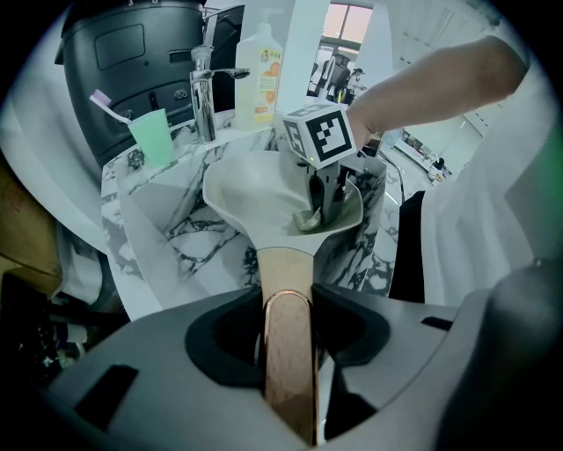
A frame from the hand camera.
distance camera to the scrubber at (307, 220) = 261 mm
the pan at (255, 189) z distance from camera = 341 mm
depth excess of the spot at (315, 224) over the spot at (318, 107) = 107 mm
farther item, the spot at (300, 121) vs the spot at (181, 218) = the spot at (181, 218)
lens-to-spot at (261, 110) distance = 275 mm
